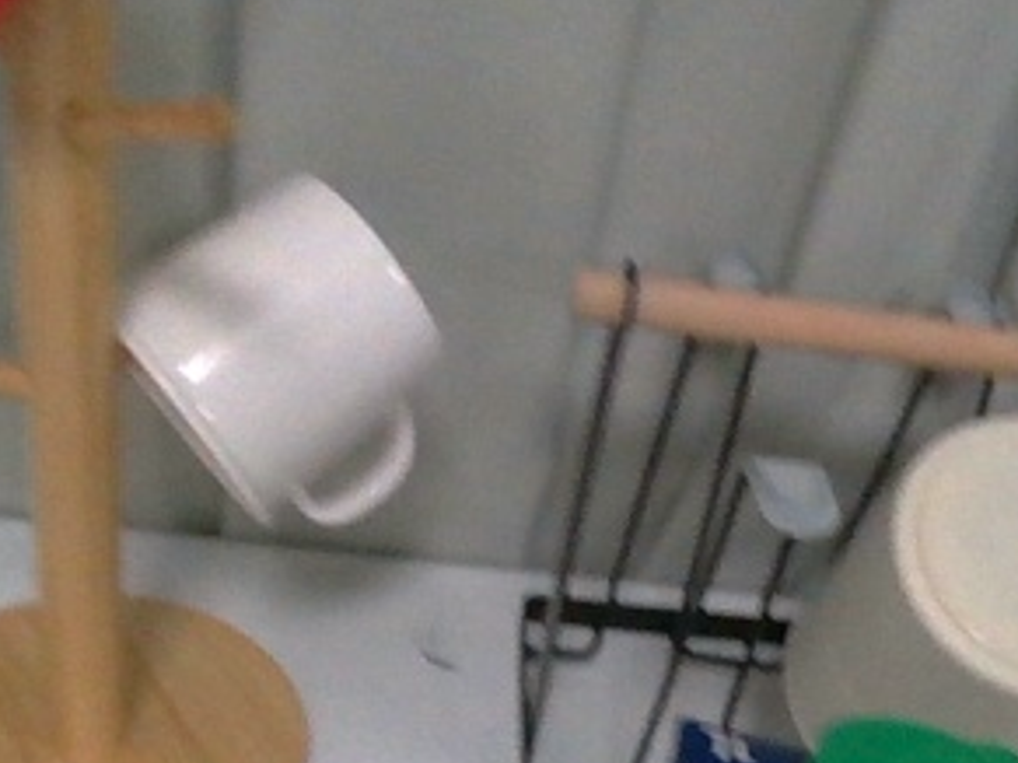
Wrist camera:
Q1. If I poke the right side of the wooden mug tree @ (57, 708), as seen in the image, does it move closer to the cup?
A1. No

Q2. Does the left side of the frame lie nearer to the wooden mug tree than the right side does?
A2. Yes

